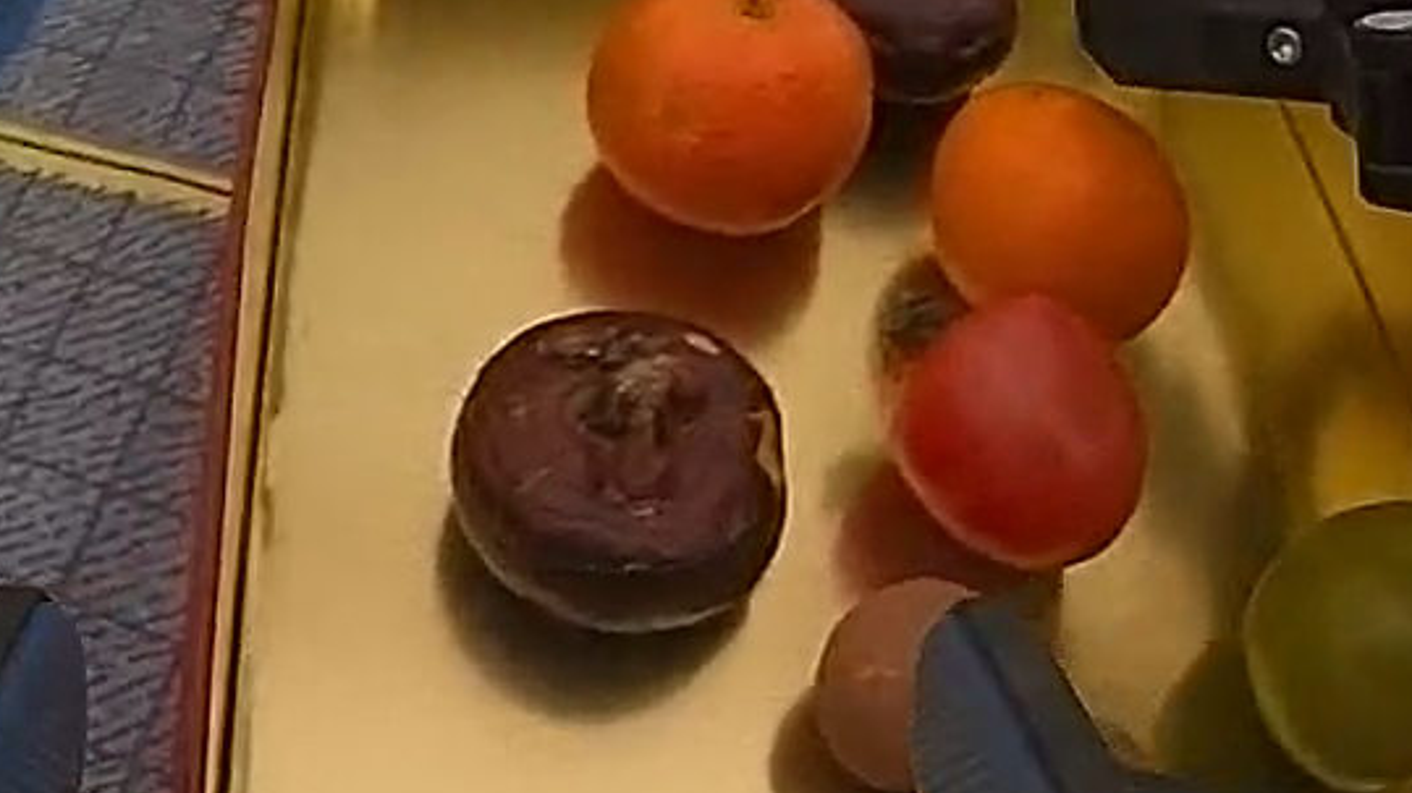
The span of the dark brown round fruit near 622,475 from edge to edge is 3.9 centimetres.
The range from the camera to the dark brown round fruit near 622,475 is 17.9 centimetres.
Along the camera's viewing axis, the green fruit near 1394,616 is 16.5 centimetres out.
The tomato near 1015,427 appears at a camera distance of 18.7 centimetres.
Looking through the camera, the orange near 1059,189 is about 21.0 centimetres away.
